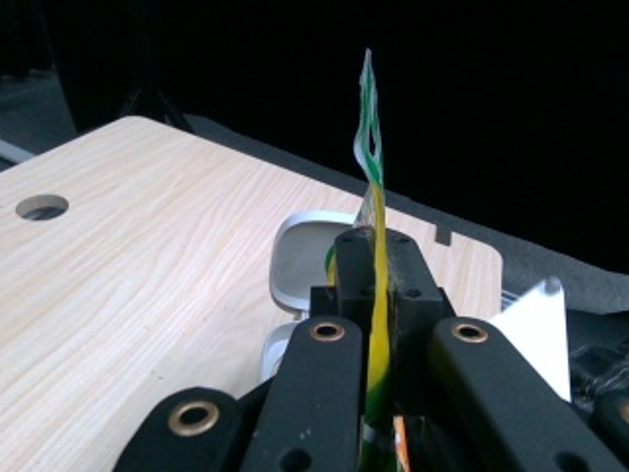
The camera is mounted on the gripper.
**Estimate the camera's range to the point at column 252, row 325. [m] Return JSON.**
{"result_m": 0.4}

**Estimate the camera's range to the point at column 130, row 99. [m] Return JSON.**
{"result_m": 1.5}

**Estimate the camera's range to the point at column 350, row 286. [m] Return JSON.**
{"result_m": 0.1}

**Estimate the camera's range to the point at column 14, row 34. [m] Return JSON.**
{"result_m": 2.0}

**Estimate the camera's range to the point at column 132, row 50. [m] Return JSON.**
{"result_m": 1.4}

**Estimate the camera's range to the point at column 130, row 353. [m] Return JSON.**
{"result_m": 0.4}

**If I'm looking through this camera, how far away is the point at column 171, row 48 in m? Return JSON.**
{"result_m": 1.4}

